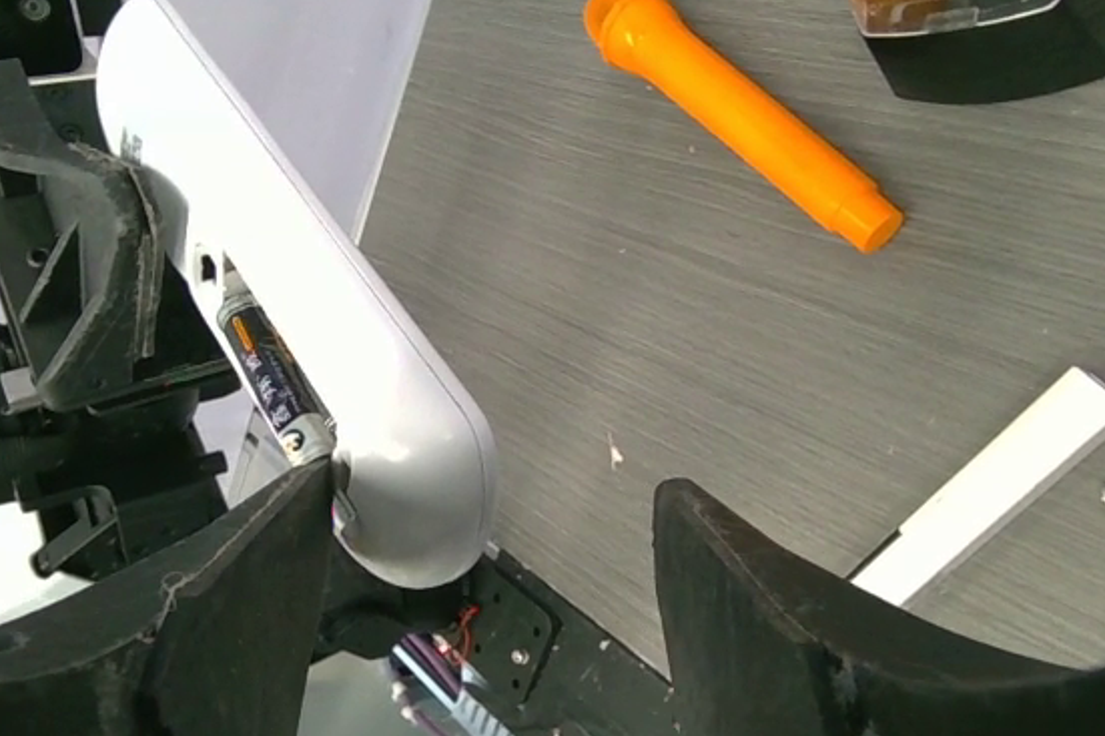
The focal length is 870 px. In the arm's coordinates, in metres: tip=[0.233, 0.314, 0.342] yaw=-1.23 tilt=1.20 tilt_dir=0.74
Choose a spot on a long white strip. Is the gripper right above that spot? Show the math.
Long white strip: pixel (997, 482)
Where the gripper would land: (490, 491)
Error right in the picture ≈ -0.003 m
Error up in the picture ≈ 0.013 m
Picture right, in the arm's axes = (cos(yaw), sin(yaw)) = (cos(-1.23), sin(-1.23)) = (0.334, -0.942)
Picture up, in the arm's axes = (-sin(yaw), cos(yaw)) = (0.942, 0.334)
Move = error right * picture right + error up * picture up = -0.003 * (0.334, -0.942) + 0.013 * (0.942, 0.334) = (0.011, 0.007) m
Target = tip + move = (0.233, 0.314) + (0.011, 0.007) = (0.244, 0.321) m
Distance to move = sqrt(0.011^2 + 0.007^2) = 0.013 m
Lined up (within 0.02 m)? 0.013 < 0.02, so yes
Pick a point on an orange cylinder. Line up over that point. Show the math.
Orange cylinder: pixel (747, 111)
Where the gripper would land: (490, 491)
Error right in the picture ≈ -0.105 m (measured parallel to the ground, though from here the point appears right of the landing spot)
Error up in the picture ≈ 0.208 m
Picture right, in the arm's axes = (cos(yaw), sin(yaw)) = (cos(-1.23), sin(-1.23)) = (0.334, -0.942)
Picture up, in the arm's axes = (-sin(yaw), cos(yaw)) = (0.942, 0.334)
Move = error right * picture right + error up * picture up = -0.105 * (0.334, -0.942) + 0.208 * (0.942, 0.334) = (0.161, 0.168) m
Target = tip + move = (0.233, 0.314) + (0.161, 0.168) = (0.394, 0.482) m
Distance to move = sqrt(0.161^2 + 0.168^2) = 0.233 m
Already lined up (within 0.02 m)? 0.233 >= 0.02, so no
